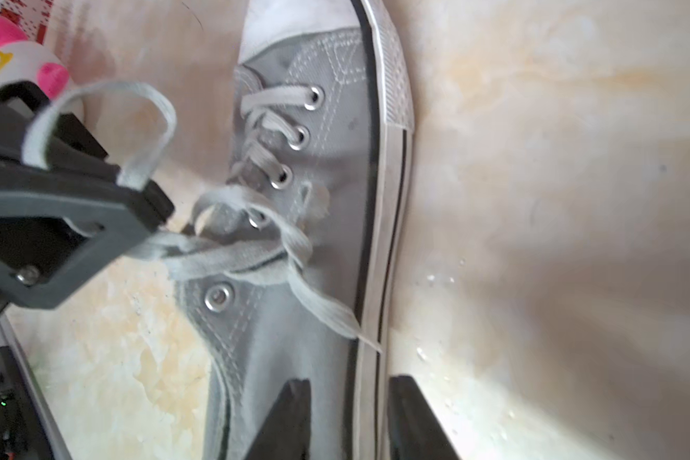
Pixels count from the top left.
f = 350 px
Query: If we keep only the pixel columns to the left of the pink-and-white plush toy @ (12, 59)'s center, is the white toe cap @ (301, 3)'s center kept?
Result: No
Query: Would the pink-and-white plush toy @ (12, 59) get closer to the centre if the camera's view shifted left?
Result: Yes
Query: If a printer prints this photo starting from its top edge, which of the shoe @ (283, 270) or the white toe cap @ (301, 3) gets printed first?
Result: The white toe cap
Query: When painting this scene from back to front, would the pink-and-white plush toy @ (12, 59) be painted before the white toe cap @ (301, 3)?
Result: Yes
